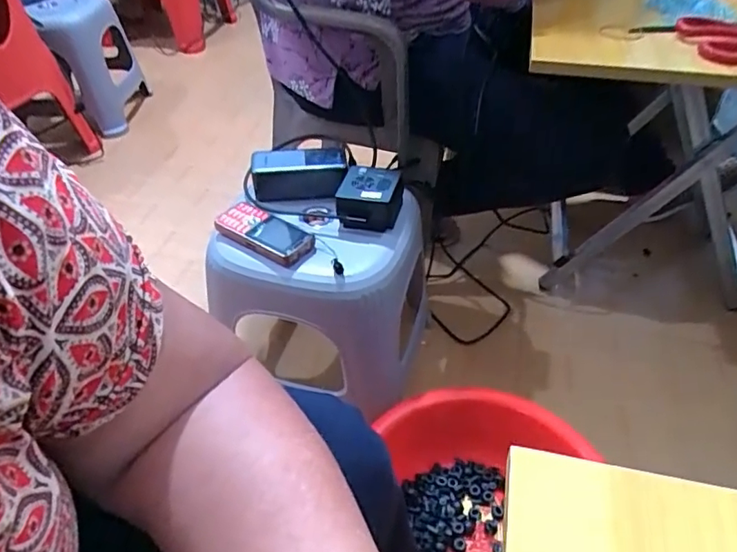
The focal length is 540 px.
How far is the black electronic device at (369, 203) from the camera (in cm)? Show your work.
Edges: (335, 197), (403, 197)
Physical span: about 8.8 cm
Span in the image = 403 - 335 = 68 px
Distance from the camera = focal length * physical span / span in the image = 540 * 8.8 / 68 = 69.9 cm
